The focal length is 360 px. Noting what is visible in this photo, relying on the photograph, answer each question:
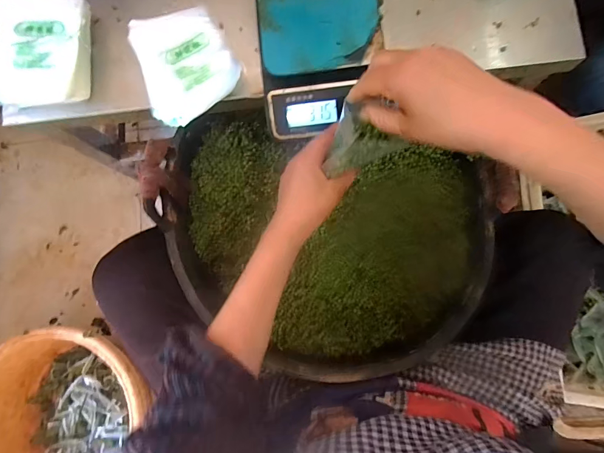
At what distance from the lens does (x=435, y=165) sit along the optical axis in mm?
551

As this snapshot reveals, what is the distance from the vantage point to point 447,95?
251mm

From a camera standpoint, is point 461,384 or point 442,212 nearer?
point 461,384

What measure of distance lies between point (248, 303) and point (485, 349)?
319mm

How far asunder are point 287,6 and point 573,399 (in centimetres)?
72.9

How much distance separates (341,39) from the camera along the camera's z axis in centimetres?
44.1

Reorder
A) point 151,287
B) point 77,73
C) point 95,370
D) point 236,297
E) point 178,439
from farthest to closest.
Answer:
point 95,370
point 77,73
point 151,287
point 236,297
point 178,439

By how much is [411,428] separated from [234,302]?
194 millimetres

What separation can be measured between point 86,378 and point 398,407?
0.78m

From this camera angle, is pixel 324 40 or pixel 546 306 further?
pixel 546 306

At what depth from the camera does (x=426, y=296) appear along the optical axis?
0.48m

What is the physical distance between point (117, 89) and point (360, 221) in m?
0.43

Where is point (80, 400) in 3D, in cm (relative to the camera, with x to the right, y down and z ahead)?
(-52.1, 41.0, 84.6)

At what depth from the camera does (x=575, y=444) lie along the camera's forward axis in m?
0.62

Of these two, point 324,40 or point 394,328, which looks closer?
point 324,40

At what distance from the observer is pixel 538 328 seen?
1.733ft

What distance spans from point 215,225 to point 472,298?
0.36 metres

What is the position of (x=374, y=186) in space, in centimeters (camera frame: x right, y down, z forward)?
(11.1, -6.2, 54.9)

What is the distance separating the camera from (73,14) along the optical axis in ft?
1.58

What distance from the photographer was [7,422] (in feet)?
2.67

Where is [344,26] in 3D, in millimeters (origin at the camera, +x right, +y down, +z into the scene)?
(52, -247, 443)

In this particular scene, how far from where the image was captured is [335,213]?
21.68 inches

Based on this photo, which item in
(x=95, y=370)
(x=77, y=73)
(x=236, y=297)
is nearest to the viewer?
(x=236, y=297)
